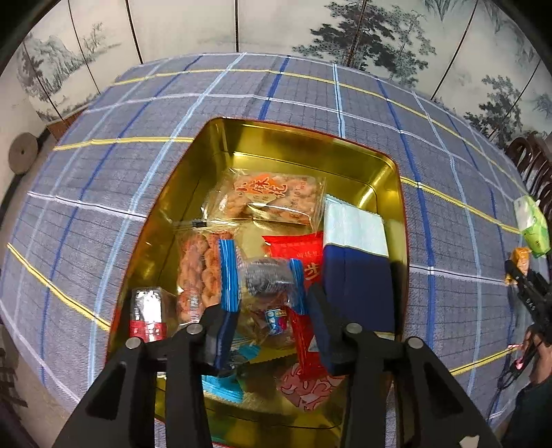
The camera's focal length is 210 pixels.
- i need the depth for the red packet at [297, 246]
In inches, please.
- I'd estimate 6.0 inches.
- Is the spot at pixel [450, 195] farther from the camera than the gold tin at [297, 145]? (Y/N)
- Y
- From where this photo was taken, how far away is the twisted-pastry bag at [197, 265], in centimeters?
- Its depth is about 14.2 centimeters.
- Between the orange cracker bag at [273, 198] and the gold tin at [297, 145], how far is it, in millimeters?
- Looks like 61 millimeters.
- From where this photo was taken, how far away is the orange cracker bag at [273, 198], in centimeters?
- I'd estimate 16.3 centimeters.
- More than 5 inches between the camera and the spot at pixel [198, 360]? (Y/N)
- N
